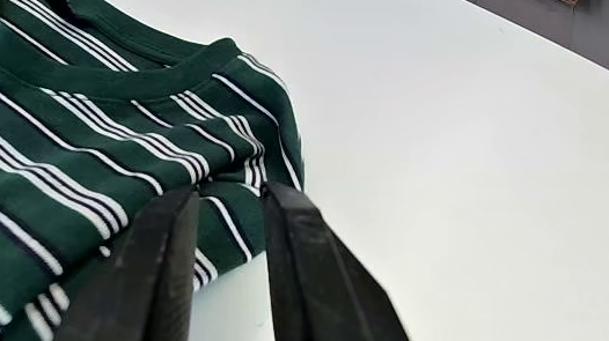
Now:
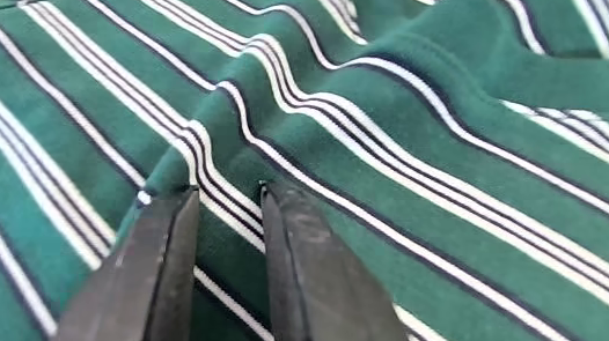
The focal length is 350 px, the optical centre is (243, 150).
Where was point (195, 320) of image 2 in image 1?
moved
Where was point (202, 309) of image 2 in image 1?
moved
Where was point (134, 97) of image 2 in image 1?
out of view
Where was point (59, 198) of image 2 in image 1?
out of view
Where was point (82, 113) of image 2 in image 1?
out of view
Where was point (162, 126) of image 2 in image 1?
out of view
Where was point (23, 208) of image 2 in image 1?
out of view
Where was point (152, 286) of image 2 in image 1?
on the gripper
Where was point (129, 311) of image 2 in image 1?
on the gripper
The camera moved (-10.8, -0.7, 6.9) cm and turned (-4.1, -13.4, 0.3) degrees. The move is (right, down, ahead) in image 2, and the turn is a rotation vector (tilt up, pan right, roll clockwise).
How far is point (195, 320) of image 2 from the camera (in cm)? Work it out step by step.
In image 1: it moved, so can't triangulate
Estimated depth ≈ 8.3 cm
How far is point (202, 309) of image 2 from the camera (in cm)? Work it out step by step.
In image 1: it moved, so can't triangulate
Estimated depth ≈ 8.5 cm
